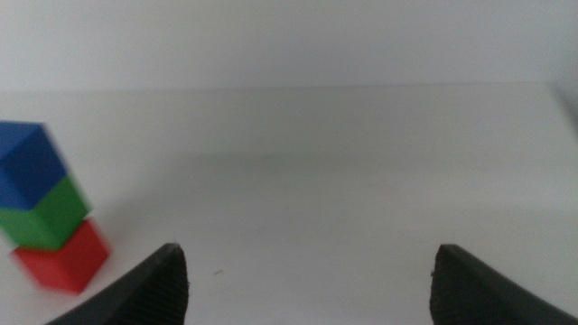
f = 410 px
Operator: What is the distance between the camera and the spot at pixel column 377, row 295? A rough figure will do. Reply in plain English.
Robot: 0.34 meters or so.
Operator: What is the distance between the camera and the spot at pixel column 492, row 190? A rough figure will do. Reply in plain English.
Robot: 0.42 meters or so.
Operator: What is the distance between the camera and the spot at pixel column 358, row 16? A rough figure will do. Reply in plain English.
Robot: 0.57 meters or so.
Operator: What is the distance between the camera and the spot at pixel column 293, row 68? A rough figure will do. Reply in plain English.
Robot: 0.63 meters or so.
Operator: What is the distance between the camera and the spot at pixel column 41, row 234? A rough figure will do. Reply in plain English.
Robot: 0.35 meters or so.
